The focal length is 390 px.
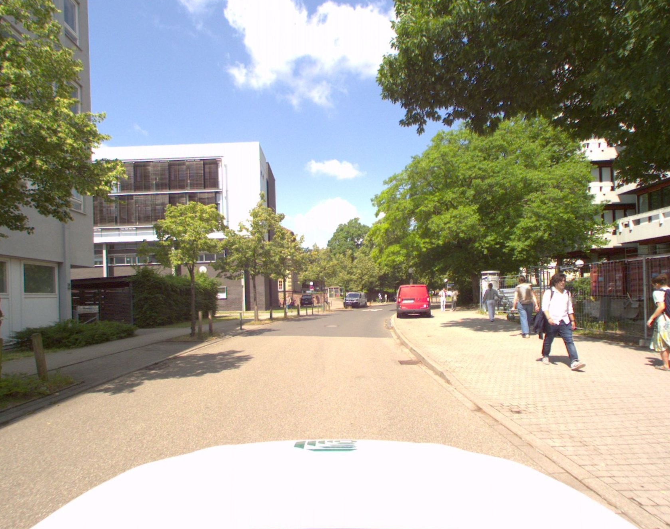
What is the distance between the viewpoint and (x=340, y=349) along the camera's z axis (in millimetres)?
10576

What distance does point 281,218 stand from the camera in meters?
23.2

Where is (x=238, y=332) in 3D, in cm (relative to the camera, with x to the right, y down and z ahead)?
(-423, 294, 1661)

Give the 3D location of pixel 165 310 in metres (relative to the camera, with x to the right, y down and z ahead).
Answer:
(-9.10, 2.47, 20.25)

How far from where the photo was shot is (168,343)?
13.1m

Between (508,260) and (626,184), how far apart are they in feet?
55.6

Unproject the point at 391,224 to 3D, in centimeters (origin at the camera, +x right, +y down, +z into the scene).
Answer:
(434, -301, 3097)

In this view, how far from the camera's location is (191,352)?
1123cm

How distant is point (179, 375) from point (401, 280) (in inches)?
2899

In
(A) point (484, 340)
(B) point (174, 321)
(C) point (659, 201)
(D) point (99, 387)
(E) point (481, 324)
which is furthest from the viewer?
(C) point (659, 201)

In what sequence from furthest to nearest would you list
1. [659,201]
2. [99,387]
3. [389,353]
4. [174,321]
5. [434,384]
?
[659,201] > [174,321] > [389,353] > [99,387] > [434,384]

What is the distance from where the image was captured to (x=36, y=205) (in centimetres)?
730

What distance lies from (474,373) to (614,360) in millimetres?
2767

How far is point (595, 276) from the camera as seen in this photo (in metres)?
23.0

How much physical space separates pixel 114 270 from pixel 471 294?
37.4m

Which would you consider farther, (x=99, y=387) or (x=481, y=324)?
(x=481, y=324)

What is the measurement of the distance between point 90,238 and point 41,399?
1331 centimetres

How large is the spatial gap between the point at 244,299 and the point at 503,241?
24721 millimetres

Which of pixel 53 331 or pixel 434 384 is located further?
pixel 53 331

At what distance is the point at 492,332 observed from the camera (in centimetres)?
1225

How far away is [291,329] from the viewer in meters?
16.7

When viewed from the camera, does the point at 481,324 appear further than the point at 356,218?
No

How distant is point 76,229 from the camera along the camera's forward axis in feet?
53.1
